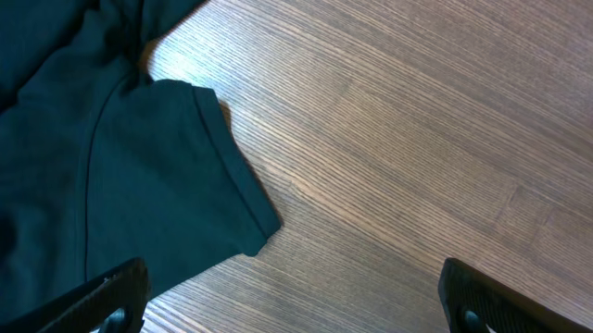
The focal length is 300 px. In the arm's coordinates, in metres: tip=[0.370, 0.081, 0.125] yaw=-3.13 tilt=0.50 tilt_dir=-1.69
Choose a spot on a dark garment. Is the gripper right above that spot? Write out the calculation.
Dark garment: pixel (128, 184)
Going straight down, the gripper lands at: (282, 217)
Offset right in the picture ≈ -0.111 m
Offset up in the picture ≈ 0.025 m
Picture right, in the arm's axes = (cos(yaw), sin(yaw)) = (cos(-3.13), sin(-3.13)) = (-1.000, -0.012)
Picture up, in the arm's axes = (-sin(yaw), cos(yaw)) = (0.012, -1.000)
Move = offset right × picture right + offset up × picture up = -0.111 × (-1.000, -0.012) + 0.025 × (0.012, -1.000) = (0.111, -0.024) m
New position = tip + move = (0.370, 0.081) + (0.111, -0.024) = (0.481, 0.057) m
Length of the move = √(0.111² + (-0.024)²) = 0.114 m
Lined up (within 0.02 m)? 0.114 ≥ 0.02, so no
